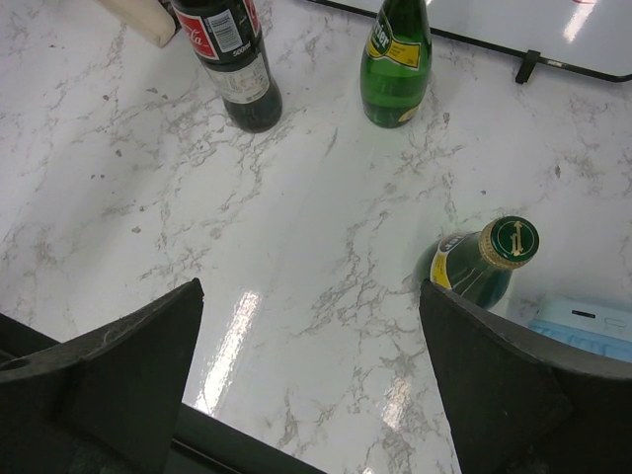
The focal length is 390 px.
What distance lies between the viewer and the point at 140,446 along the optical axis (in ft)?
0.327

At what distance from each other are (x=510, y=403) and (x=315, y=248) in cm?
32.8

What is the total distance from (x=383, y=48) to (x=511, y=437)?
0.323 meters

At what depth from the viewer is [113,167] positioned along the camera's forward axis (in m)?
0.457

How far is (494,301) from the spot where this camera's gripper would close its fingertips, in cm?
18.5

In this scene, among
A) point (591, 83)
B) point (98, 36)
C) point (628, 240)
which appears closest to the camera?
point (628, 240)

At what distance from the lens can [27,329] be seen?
0.414 meters

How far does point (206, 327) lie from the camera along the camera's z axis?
393mm

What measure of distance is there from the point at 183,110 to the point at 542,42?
40.9cm

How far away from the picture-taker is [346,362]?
1.214 feet

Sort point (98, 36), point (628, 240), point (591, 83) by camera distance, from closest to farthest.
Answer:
point (628, 240), point (591, 83), point (98, 36)

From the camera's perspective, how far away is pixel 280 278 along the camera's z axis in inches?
15.71

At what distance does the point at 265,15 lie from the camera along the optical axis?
0.497 metres

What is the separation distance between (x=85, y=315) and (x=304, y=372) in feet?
0.799

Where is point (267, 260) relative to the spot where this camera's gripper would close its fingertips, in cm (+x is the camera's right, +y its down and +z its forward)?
(-4.7, 0.3, 25.7)

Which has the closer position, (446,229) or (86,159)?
(446,229)

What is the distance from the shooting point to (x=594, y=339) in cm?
27.9

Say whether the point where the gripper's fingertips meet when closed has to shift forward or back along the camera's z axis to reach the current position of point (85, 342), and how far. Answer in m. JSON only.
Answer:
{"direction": "back", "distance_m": 0.058}

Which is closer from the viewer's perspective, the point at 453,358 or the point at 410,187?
the point at 453,358

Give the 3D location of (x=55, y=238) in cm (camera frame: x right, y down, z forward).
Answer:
(-29.7, 0.1, 43.9)

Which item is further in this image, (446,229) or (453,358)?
(446,229)

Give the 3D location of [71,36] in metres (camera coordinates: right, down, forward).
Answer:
(-0.331, -0.276, 0.522)

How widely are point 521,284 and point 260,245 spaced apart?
0.265 m

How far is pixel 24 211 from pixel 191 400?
0.995 feet

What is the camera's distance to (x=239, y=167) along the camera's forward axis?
439mm

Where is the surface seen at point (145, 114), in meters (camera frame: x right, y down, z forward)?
(-0.208, -0.153, 0.473)

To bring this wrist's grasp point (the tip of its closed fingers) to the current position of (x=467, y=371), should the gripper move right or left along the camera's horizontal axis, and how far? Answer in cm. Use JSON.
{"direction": "right", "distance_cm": 4.2}
